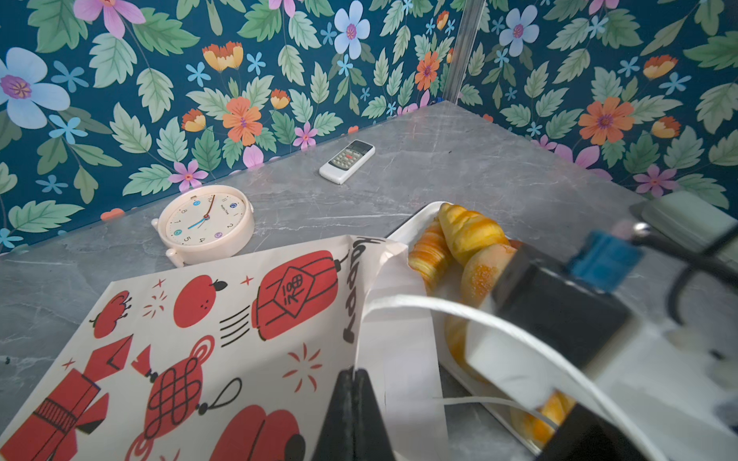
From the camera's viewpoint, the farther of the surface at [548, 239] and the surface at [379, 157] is the surface at [379, 157].
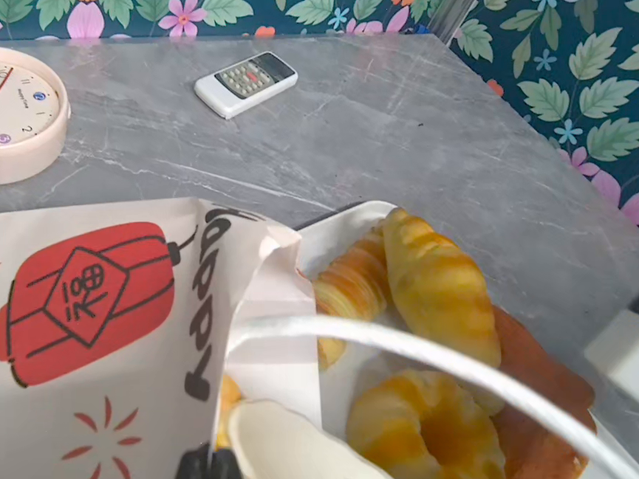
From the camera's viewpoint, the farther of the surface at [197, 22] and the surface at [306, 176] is the surface at [197, 22].
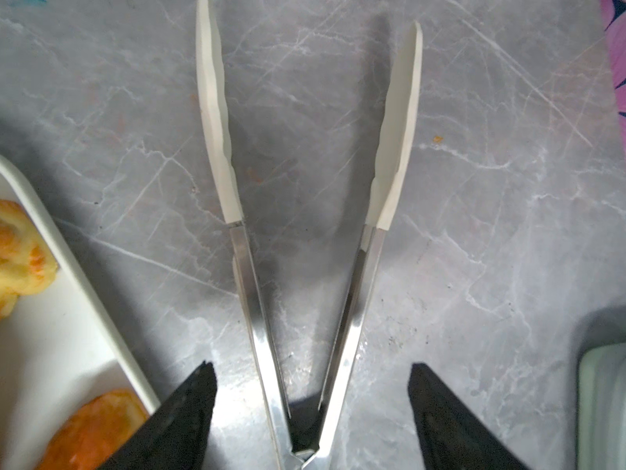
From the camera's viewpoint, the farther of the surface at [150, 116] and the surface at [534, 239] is the surface at [534, 239].
